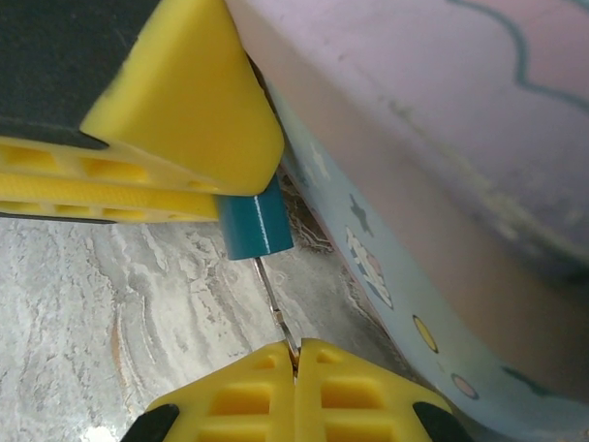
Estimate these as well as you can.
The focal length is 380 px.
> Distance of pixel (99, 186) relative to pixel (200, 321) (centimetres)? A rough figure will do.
6 cm
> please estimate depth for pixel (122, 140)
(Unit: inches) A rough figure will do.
2 in
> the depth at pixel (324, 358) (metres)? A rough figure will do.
0.08 m
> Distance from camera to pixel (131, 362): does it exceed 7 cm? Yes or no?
yes
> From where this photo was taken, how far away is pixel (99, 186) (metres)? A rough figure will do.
0.08 m
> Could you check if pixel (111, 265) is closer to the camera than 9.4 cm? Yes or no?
no
